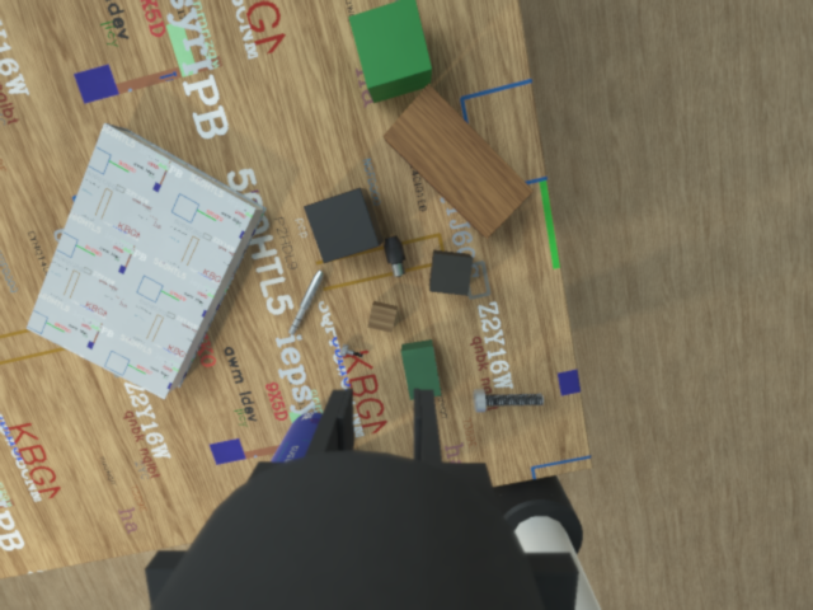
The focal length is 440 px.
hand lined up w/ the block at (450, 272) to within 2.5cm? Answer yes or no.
no
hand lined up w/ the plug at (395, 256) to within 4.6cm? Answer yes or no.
yes
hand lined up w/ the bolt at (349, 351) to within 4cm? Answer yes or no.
no
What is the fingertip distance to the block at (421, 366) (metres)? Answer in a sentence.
The distance from the fingertips to the block at (421, 366) is 0.245m.
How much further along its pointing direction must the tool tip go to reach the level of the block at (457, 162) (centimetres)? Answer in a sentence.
Along where the gripper points, the separation between its tips and the block at (457, 162) is 22.1cm.
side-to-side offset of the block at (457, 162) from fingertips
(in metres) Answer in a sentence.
The side-to-side move that centers the gripper on the block at (457, 162) is 0.048m right.
